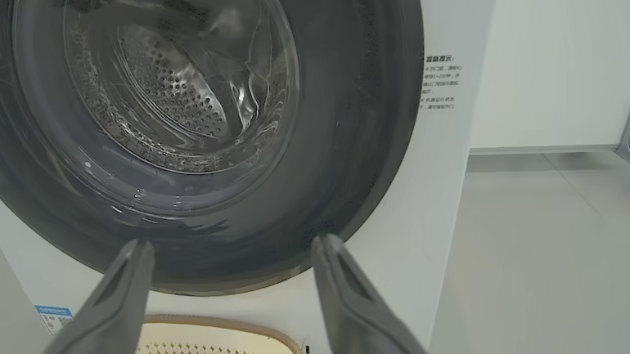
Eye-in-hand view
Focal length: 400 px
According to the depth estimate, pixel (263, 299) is 53 cm from the camera.
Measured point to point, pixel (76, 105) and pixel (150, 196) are 14 cm apart.
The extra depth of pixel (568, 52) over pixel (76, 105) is 61 cm.
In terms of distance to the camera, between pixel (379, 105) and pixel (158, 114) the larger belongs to pixel (158, 114).
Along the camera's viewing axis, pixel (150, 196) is 48 cm out.
